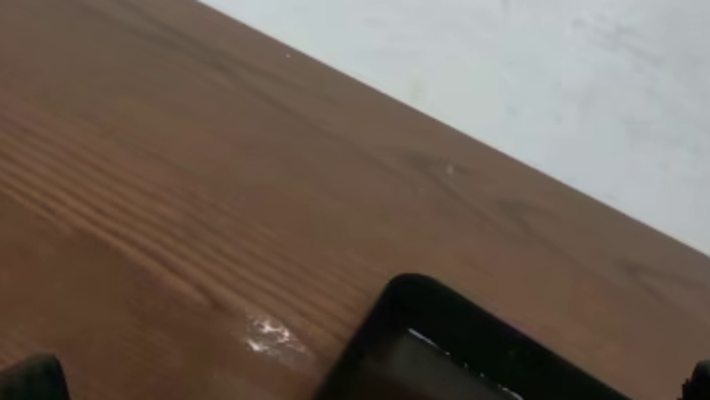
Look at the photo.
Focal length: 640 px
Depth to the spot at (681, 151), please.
555 mm.
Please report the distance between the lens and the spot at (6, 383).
84 mm.
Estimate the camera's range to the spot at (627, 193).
587 mm.
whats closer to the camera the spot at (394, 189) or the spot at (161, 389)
The spot at (161, 389).
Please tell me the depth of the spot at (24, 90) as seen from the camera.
408 mm.
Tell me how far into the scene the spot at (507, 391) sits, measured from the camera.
336 mm.
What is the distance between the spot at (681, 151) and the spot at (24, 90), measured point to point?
519 mm.
